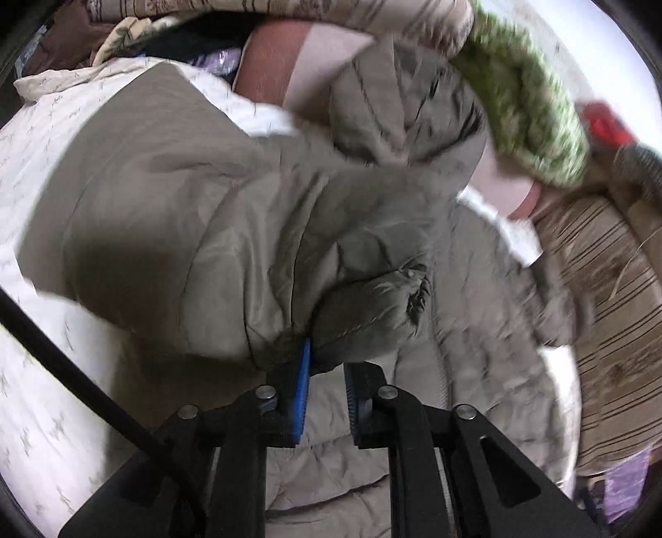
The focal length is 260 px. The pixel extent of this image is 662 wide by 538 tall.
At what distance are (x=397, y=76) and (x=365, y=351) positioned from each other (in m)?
0.331

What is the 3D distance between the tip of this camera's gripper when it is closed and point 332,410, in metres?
0.053

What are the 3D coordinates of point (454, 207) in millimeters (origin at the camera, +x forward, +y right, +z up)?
(343, 190, 106)

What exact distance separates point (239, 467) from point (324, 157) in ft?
0.982

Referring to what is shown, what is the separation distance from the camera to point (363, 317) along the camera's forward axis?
0.111 m

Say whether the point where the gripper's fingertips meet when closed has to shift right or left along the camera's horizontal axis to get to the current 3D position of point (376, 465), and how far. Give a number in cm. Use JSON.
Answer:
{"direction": "right", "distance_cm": 3.2}

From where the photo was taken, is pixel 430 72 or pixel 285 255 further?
pixel 430 72

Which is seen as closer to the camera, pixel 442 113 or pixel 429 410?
pixel 429 410

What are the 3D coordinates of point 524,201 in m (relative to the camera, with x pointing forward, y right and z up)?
(0.516, 0.523, 0.204)

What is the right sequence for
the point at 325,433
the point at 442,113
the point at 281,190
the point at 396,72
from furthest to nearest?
the point at 442,113 → the point at 396,72 → the point at 281,190 → the point at 325,433

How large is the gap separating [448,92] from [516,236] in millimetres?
385

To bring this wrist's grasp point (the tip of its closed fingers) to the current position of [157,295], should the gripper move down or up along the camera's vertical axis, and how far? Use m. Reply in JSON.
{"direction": "up", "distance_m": 0.025}

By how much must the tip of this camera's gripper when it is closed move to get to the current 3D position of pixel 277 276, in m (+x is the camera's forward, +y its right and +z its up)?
(0.015, -0.030, 0.035)

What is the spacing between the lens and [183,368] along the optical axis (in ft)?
0.395

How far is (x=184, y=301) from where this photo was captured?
118 millimetres

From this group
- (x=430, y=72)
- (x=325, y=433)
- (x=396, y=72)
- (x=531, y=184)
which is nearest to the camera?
(x=325, y=433)

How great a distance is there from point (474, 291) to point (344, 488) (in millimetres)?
266

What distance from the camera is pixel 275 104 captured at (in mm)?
356

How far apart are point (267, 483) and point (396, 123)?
377 millimetres

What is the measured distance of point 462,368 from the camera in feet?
0.697

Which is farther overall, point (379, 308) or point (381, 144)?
point (381, 144)

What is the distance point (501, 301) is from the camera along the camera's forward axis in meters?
0.305

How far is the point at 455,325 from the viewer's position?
24.0 centimetres

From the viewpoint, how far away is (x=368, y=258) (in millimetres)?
137

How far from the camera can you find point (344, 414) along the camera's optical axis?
150mm

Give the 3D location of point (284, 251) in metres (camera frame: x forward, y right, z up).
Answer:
(0.155, -0.028, 0.016)

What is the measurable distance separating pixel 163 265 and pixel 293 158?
191mm
